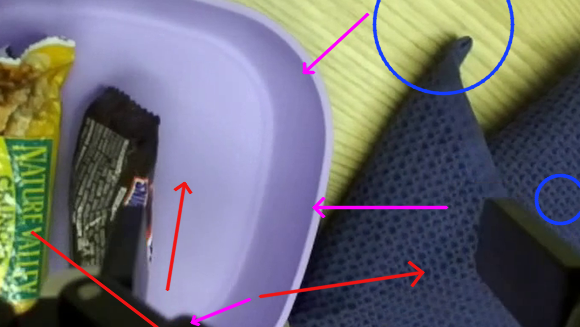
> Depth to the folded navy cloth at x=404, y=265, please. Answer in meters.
around 0.297m
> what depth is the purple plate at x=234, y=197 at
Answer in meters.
around 0.284m
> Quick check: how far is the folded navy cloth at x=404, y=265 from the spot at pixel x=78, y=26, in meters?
around 0.179m
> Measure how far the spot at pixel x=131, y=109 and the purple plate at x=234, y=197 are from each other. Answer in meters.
around 0.071m
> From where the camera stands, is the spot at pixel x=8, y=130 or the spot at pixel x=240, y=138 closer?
the spot at pixel x=8, y=130
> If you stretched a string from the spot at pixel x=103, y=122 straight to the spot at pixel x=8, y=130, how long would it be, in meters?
around 0.037m
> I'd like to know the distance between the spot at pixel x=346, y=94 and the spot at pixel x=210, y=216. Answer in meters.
around 0.083m
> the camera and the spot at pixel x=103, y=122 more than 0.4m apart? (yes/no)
no
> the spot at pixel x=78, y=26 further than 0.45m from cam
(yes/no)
no
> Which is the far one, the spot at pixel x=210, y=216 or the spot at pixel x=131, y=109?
the spot at pixel x=210, y=216
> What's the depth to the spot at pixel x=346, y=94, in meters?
around 0.291m
